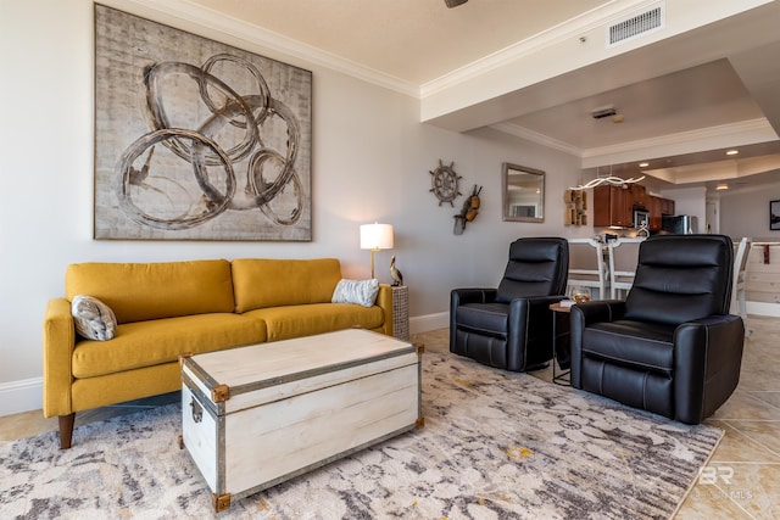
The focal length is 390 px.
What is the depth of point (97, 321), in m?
1.95
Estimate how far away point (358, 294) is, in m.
3.12
